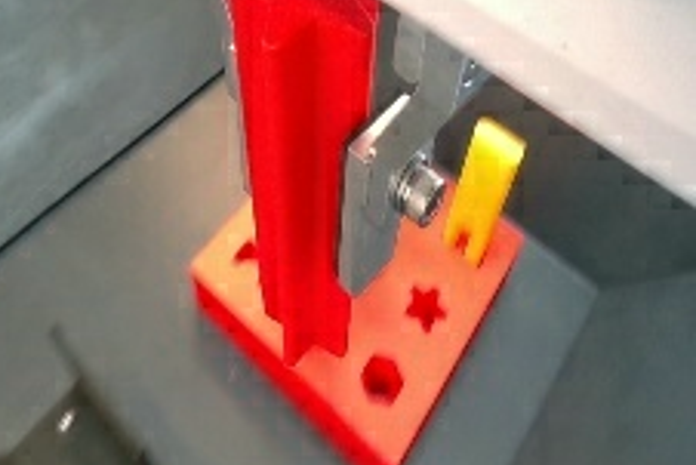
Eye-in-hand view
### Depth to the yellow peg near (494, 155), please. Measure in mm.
The yellow peg near (494, 155) sits 381 mm from the camera.

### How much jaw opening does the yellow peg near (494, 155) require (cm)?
The breadth of the yellow peg near (494, 155) is about 3.7 cm.

